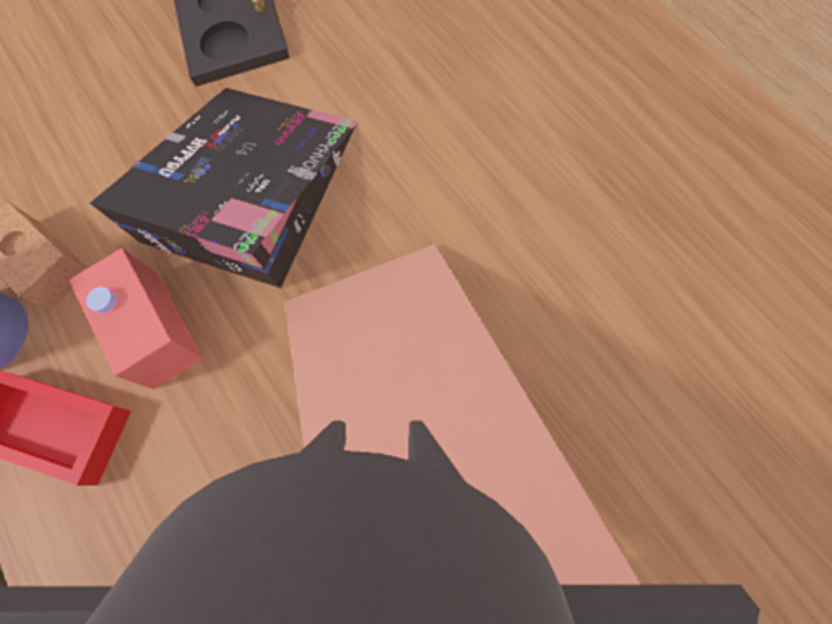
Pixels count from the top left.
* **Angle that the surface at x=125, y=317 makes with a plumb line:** 90 degrees
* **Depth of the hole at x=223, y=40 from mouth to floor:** 0.007 m
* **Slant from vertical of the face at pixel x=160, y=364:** 0 degrees
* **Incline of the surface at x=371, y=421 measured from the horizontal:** 32 degrees
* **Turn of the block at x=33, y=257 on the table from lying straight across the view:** 40 degrees
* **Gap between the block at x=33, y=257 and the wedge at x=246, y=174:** 0.036 m
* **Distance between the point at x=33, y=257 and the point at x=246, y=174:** 0.143 m
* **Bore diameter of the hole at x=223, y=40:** 0.038 m
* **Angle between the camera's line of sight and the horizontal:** 71 degrees
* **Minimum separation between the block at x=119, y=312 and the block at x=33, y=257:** 0.028 m
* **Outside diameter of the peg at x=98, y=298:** 0.014 m
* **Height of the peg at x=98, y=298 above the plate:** 0.006 m
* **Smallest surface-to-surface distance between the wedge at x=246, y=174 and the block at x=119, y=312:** 0.016 m
